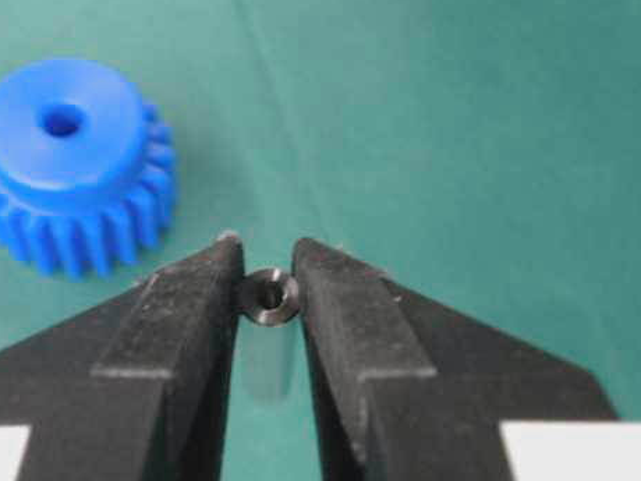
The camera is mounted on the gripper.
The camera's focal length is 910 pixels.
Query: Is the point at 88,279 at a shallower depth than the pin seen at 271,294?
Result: No.
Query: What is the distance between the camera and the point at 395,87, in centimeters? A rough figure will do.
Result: 35 centimeters, roughly.
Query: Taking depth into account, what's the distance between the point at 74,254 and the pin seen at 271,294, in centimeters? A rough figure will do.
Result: They're about 15 centimeters apart.
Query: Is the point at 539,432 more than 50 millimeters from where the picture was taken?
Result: Yes.
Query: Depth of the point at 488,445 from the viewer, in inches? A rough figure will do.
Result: The depth is 3 inches.
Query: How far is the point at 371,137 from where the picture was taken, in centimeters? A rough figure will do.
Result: Approximately 34 centimeters.
